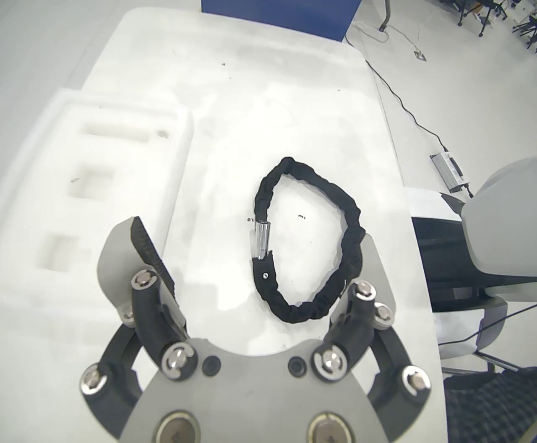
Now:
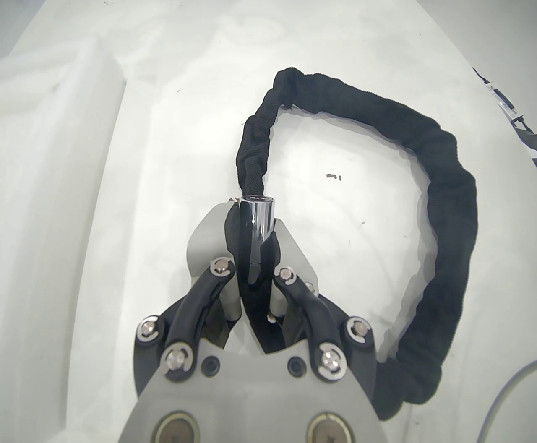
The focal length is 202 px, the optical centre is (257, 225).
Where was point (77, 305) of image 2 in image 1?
[162, 258]
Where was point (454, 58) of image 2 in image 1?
[387, 157]
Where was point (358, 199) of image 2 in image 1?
[311, 230]
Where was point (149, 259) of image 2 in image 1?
[204, 241]
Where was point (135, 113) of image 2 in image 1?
[198, 155]
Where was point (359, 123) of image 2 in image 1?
[320, 190]
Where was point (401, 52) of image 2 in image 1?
[356, 149]
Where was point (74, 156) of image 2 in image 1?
[168, 178]
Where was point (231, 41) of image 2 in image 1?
[260, 119]
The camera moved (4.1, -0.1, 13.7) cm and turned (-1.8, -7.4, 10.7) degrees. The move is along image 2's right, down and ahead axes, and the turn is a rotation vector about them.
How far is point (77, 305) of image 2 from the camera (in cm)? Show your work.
Same point in image 1: (162, 258)
Lens distortion: too large to triangulate
Depth by eye ≈ 12.5 cm
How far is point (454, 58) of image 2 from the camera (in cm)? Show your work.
Same point in image 1: (387, 157)
Lens distortion: too large to triangulate
Depth by eye ≈ 20.2 cm
